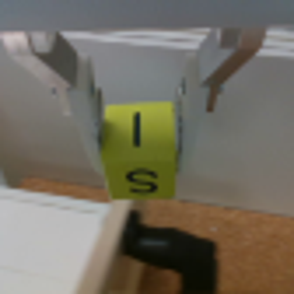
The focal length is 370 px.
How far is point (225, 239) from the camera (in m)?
0.482
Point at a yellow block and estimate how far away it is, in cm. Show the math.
Position in the image: (138, 152)
Endpoints: (103, 150), (173, 150)
Span in pixels = 173 - 103 = 70 px
Real span ≈ 3.8 cm
Distance from the camera = focal length × real span / span in pixels = 370 × 3.8 / 70 = 20.1 cm
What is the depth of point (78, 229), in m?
0.358
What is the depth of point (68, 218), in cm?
36.6
